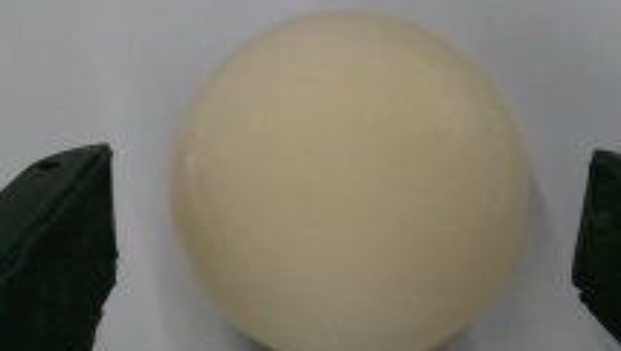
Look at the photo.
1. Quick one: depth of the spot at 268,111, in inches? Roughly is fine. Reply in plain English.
From the viewpoint of this photo, the spot at 268,111 is 5 inches away.
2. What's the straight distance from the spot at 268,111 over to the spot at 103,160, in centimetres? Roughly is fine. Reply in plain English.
Going straight from the spot at 268,111 to the spot at 103,160 covers 3 centimetres.
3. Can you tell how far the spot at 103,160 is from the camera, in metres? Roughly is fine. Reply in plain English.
The spot at 103,160 lies at roughly 0.09 metres from the camera.
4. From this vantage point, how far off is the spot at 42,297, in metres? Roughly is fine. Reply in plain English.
The camera is separated from the spot at 42,297 by 0.07 metres.
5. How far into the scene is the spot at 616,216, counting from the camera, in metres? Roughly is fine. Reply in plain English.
The range from the camera to the spot at 616,216 is 0.09 metres.
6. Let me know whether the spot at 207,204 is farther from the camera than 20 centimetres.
No
